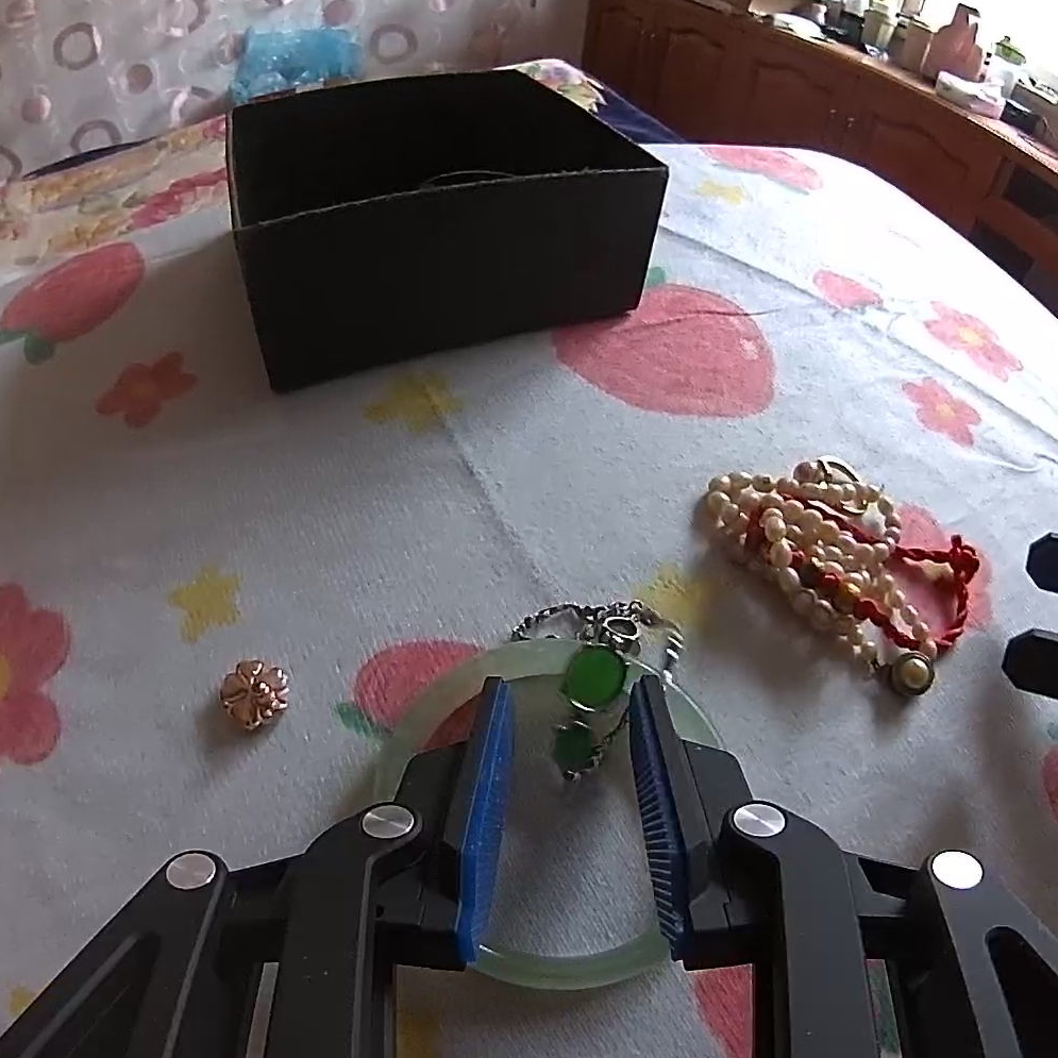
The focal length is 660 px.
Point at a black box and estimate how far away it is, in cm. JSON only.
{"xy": [412, 216], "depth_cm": 15.3}
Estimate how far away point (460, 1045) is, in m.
0.091
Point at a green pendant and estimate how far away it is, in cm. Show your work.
Pixel: (594, 676)
Edges: (577, 709), (611, 649)
Span in pixels = √((611 - 577)² + (709 - 649)²) = 69 px
Real span ≈ 1.3 cm
Depth = focal length · real span / span in pixels = 660 · 1.3 / 69 = 12.4 cm
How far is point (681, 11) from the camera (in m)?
1.395
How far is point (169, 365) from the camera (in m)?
0.183
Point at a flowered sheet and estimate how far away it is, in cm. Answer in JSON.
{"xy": [56, 504], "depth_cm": 14.6}
